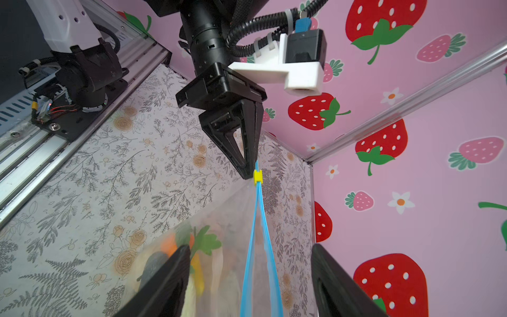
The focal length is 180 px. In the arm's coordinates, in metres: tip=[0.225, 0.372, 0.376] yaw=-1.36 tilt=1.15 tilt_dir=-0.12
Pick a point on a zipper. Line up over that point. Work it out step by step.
Zipper: pixel (258, 177)
Going straight down, the gripper lands at: (136, 271)
Error right in the image: about 0.043 m
Error up in the image: about 0.071 m
Image right, in the arm's axes = (cos(yaw), sin(yaw)) = (cos(-1.36), sin(-1.36)) = (0.209, -0.978)
Image up, in the arm's axes = (-sin(yaw), cos(yaw)) = (0.978, 0.209)
Move = error right * image right + error up * image up = 0.043 * (0.209, -0.978) + 0.071 * (0.978, 0.209) = (0.078, -0.027) m
New position = tip + move = (0.225, 0.372) + (0.078, -0.027) = (0.303, 0.345) m
Distance to move = sqrt(0.078^2 + (-0.027)^2) = 0.083 m
Lined up before moving (within 0.02 m)? 0.083 >= 0.02, so no
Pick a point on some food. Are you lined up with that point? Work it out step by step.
Food: pixel (197, 247)
Going straight down, the gripper lands at: (136, 271)
Error right in the image: about 0.112 m
Error up in the image: about 0.047 m
Image right, in the arm's axes = (cos(yaw), sin(yaw)) = (cos(-1.36), sin(-1.36)) = (0.209, -0.978)
Image up, in the arm's axes = (-sin(yaw), cos(yaw)) = (0.978, 0.209)
Move = error right * image right + error up * image up = 0.112 * (0.209, -0.978) + 0.047 * (0.978, 0.209) = (0.069, -0.100) m
New position = tip + move = (0.225, 0.372) + (0.069, -0.100) = (0.294, 0.272) m
Distance to move = sqrt(0.069^2 + (-0.100)^2) = 0.121 m
Lined up (within 0.02 m)? 0.121 >= 0.02, so no
